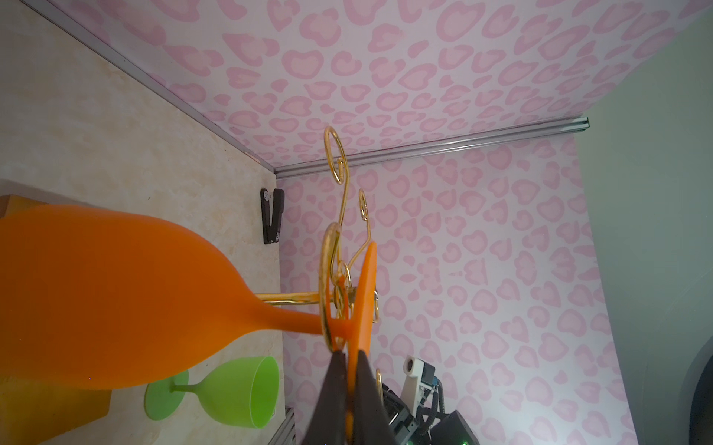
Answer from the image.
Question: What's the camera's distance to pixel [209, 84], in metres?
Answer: 0.468 m

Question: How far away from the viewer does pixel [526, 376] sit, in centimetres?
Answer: 70.5 cm

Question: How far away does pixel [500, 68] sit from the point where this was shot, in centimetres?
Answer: 51.6 cm

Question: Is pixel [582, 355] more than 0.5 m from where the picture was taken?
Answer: Yep

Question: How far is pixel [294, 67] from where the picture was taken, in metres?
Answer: 0.450 m

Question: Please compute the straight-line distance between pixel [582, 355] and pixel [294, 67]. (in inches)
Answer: 39.0 in

